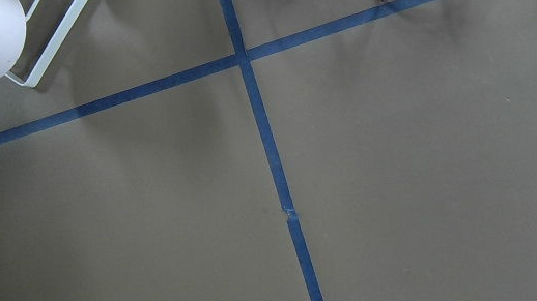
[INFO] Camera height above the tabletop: 39 cm
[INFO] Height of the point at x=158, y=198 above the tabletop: 0 cm
